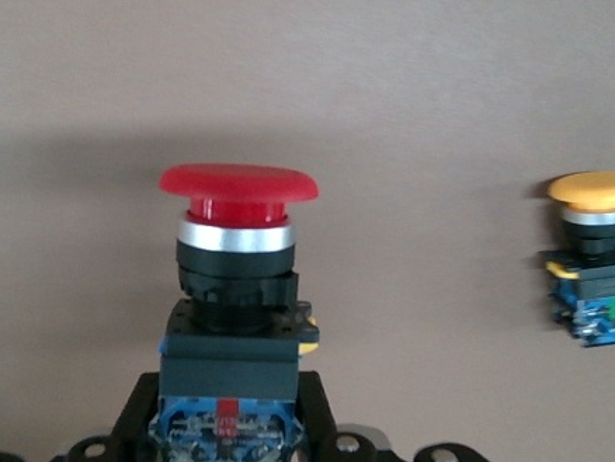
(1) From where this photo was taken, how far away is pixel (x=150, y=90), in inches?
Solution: 10.1
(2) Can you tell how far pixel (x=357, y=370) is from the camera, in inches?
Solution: 11.6
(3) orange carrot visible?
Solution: no
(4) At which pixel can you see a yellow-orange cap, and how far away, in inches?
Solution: (x=600, y=190), 9.9 in
